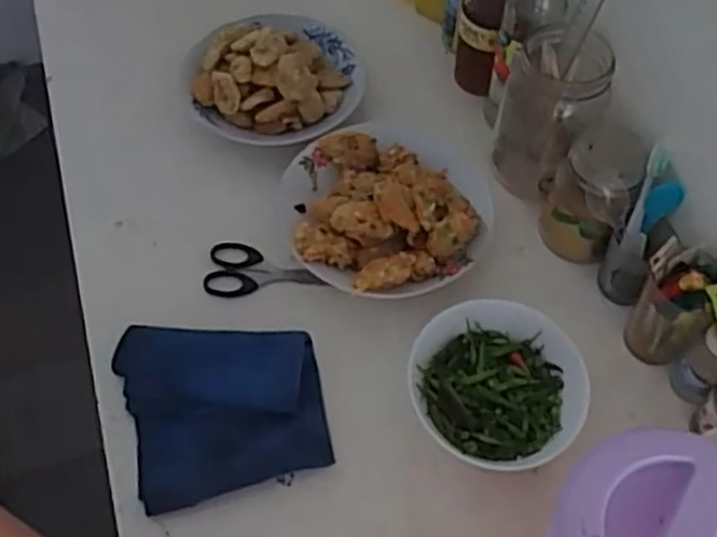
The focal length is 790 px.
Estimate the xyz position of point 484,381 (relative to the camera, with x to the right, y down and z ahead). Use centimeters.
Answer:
(10.6, 9.2, 65.7)

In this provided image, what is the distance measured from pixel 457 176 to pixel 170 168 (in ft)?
0.95

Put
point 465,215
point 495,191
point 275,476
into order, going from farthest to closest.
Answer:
point 495,191, point 465,215, point 275,476

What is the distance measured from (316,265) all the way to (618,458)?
35.2 cm

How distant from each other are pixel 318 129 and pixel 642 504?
1.655ft

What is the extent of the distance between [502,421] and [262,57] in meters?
0.43

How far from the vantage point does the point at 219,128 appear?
80.8cm

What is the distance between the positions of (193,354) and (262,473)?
0.399 ft

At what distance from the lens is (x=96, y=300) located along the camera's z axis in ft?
2.34

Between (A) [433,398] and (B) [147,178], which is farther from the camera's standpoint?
(B) [147,178]

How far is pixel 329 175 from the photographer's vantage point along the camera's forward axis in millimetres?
779

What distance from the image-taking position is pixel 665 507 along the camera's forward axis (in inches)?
16.24

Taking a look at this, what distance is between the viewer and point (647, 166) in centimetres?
67.0

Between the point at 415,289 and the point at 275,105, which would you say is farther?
the point at 275,105

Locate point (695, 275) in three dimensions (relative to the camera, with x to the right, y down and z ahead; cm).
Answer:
(27.0, 0.4, 62.0)

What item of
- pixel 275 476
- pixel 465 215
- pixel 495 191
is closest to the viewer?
pixel 275 476

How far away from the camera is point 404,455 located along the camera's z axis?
66.0 centimetres

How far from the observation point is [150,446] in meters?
0.66

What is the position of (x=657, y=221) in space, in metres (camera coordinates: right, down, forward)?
(0.267, -0.043, 0.692)

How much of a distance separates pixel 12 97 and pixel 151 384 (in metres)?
1.34

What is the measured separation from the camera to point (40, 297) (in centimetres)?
167.7

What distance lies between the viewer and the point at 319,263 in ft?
2.34

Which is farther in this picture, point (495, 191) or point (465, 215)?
point (495, 191)
